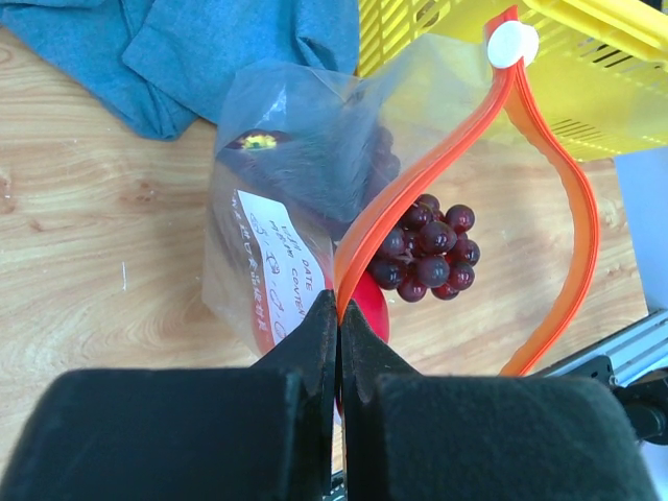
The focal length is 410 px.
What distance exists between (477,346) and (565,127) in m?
0.256

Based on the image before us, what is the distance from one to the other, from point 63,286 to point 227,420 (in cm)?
31.8

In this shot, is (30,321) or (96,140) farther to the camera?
(96,140)

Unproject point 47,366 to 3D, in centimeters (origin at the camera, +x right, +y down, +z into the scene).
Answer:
(-20.3, 7.8, 27.9)

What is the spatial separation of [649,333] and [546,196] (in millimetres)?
308

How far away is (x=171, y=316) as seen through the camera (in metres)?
0.319

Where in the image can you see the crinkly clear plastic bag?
(292, 136)

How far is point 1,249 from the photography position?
0.899 ft

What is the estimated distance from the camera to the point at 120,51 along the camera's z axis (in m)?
0.298

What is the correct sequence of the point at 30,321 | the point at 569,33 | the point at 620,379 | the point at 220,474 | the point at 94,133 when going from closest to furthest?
the point at 220,474, the point at 569,33, the point at 30,321, the point at 94,133, the point at 620,379

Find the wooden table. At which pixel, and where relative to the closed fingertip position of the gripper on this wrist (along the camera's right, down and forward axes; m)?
(84, 261), offset (-0.187, -0.013, 0.146)

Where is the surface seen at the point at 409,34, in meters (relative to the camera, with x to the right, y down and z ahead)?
(0.055, -0.173, 0.319)

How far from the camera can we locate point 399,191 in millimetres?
120

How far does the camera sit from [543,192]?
552 millimetres

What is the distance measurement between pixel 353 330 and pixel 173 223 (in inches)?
10.37

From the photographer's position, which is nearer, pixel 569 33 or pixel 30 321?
pixel 569 33

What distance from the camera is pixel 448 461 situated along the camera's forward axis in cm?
3.0

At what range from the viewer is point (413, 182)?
0.392ft

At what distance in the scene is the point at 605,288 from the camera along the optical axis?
59.9 cm
